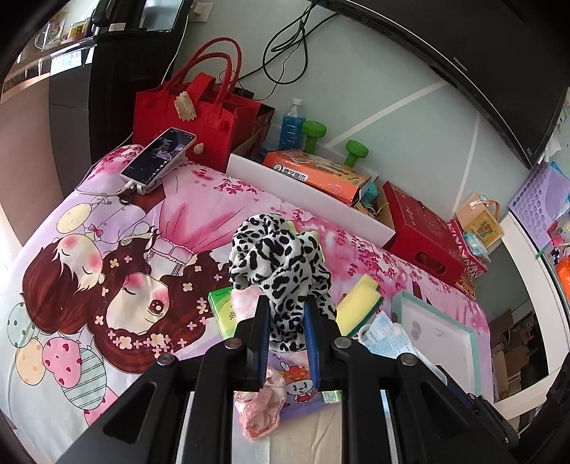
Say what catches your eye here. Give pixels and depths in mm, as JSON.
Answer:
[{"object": "black-and-white leopard-print fabric scrunchie", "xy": [281, 257], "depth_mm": 107}]

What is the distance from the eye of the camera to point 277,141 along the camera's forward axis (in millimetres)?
654

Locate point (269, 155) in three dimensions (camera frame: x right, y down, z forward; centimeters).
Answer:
(-3.6, -21.5, 49.3)

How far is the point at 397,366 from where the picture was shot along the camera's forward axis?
64 millimetres

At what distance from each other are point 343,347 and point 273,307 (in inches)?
1.73

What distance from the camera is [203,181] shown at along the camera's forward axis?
0.378 meters

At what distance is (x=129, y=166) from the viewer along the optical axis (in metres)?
0.298

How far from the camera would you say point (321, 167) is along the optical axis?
1.572 ft

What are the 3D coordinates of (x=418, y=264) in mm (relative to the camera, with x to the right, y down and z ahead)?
(382, 53, 541)

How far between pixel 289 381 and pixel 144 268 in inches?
8.56

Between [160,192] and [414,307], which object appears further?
[414,307]

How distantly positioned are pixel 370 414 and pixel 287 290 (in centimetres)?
7.1

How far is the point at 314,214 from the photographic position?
46.2cm

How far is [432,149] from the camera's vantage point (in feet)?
1.824

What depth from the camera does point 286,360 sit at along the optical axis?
0.729 feet

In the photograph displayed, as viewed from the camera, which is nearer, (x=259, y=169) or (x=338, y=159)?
(x=259, y=169)

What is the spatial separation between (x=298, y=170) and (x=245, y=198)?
148mm
